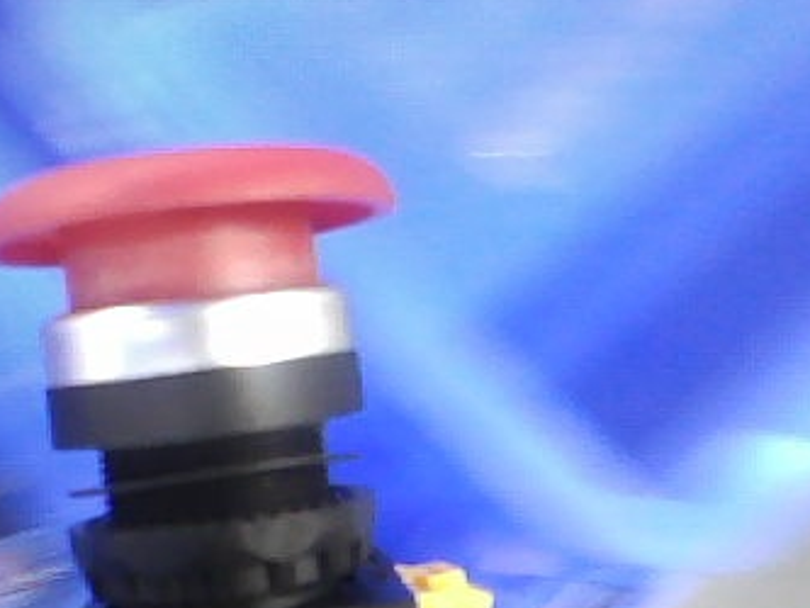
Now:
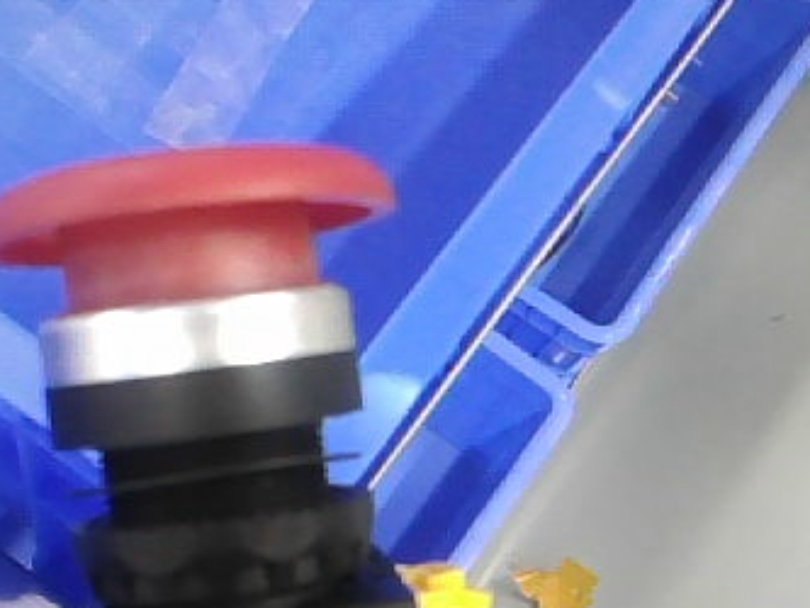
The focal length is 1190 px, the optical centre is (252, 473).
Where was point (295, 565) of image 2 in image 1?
moved
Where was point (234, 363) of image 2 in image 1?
moved
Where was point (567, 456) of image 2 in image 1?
hidden
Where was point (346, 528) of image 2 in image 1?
on the gripper
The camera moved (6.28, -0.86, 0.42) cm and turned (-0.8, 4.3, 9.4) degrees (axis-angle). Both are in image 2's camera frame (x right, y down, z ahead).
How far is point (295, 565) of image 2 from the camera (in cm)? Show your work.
Match in image 1: it moved, so can't triangulate
Depth by eye ≈ 10.6 cm
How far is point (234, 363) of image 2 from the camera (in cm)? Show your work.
Match in image 1: it moved, so can't triangulate
Depth by eye ≈ 10.2 cm
